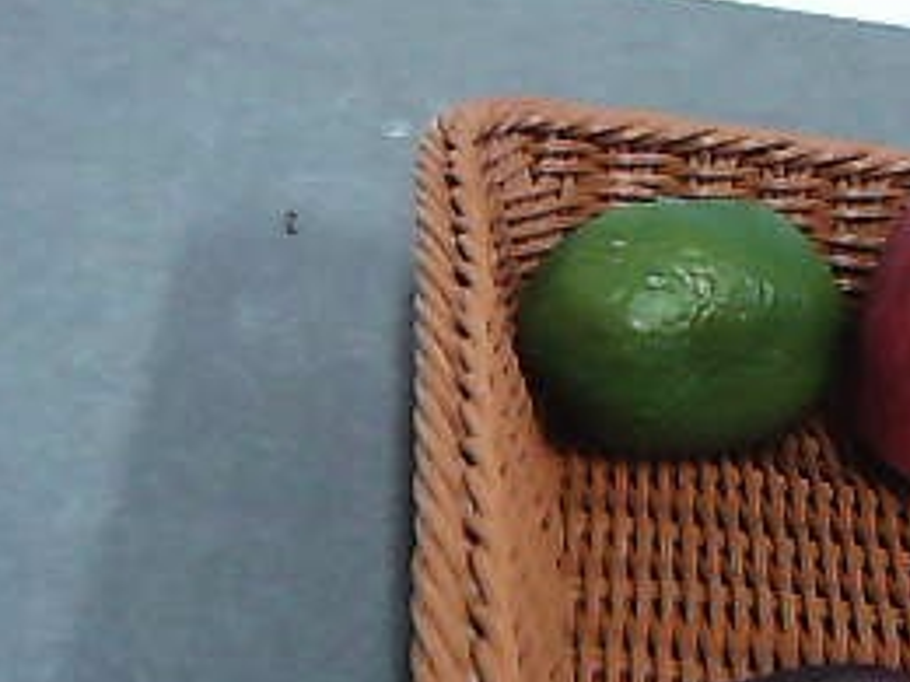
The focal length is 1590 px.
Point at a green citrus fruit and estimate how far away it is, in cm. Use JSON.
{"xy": [680, 320], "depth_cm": 33.8}
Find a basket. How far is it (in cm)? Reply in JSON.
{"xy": [593, 589], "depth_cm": 32.3}
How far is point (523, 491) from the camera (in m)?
0.304
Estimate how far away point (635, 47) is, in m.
0.658
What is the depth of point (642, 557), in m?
0.336
